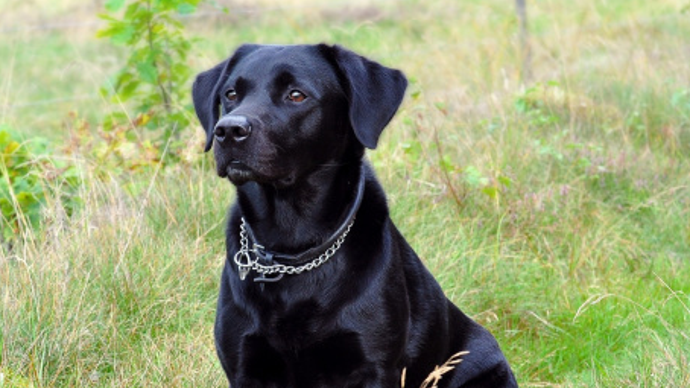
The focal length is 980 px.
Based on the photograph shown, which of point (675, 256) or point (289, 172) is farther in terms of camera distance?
point (675, 256)

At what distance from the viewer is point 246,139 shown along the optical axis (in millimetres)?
2488

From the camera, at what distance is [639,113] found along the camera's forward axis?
5.94 meters

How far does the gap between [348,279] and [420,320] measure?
32cm

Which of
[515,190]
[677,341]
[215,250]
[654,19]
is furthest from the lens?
[654,19]

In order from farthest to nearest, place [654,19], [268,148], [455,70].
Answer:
[654,19]
[455,70]
[268,148]

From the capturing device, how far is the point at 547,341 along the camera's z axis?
3.89 meters

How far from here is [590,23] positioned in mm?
8652

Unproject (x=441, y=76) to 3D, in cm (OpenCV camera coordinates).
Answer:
(67, -81, 683)

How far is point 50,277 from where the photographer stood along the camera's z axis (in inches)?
128

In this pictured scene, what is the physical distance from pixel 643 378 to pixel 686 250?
225 centimetres

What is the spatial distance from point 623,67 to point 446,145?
6.93 ft

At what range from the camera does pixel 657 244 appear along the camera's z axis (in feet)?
15.8

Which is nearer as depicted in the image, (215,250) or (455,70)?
(215,250)

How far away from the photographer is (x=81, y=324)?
10.4 ft

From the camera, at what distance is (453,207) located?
4550 millimetres

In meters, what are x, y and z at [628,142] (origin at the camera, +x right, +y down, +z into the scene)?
(1.61, -0.29, 5.63)

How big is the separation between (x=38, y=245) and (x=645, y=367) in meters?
2.28

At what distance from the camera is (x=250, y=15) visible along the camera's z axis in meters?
11.5

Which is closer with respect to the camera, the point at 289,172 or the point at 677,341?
the point at 289,172

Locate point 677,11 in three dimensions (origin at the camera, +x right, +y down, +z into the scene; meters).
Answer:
(3.41, -1.87, 10.22)

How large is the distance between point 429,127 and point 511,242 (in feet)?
3.84

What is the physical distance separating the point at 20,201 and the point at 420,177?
1.88 m
